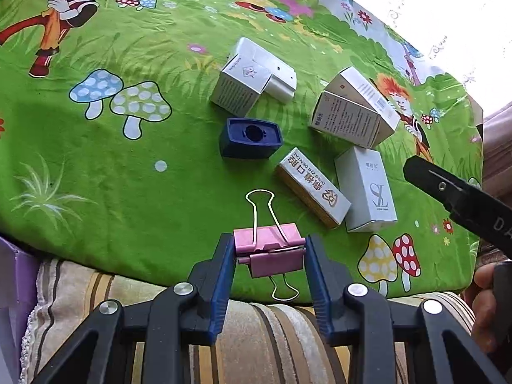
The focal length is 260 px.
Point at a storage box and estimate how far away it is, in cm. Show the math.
Position in the image: (297, 171)
Edge pixels: (283, 158), (343, 218)
Size in the image = √((343 - 283)² + (218 - 158)²) = 85 px
Physical size ≈ 7.8 cm
Distance from the camera = focal length × physical size / size in the image = 260 × 7.8 / 85 = 23.9 cm
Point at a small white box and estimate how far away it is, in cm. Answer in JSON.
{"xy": [241, 83], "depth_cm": 21.3}
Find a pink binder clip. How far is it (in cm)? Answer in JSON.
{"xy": [271, 250], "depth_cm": 11.0}
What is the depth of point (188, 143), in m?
0.210
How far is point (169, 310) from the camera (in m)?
0.067
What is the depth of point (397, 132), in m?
0.381
